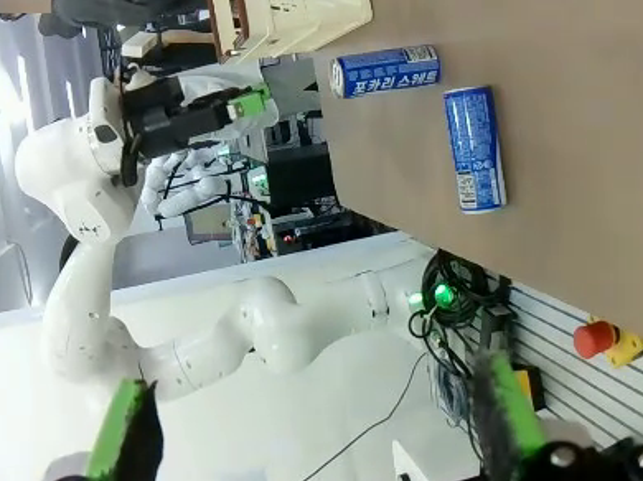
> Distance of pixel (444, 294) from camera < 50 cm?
Nope
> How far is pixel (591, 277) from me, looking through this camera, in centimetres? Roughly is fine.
Around 52 cm
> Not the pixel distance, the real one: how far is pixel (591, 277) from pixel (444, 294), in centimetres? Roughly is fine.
Around 57 cm
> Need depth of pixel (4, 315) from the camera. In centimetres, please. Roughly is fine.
Around 185 cm
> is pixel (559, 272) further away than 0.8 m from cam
Nope
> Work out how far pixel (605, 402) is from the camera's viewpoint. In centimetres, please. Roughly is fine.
Around 73 cm
